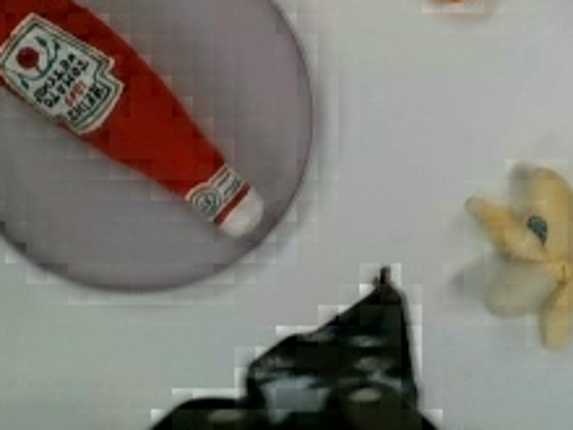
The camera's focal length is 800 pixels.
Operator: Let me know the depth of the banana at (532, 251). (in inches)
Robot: 22.0
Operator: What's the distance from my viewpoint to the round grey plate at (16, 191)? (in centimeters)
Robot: 59.6
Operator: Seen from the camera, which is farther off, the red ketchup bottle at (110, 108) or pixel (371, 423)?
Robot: red ketchup bottle at (110, 108)
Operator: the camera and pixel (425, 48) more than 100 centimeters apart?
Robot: no
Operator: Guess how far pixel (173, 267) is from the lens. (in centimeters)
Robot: 58.7
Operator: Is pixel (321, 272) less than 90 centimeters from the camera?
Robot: yes
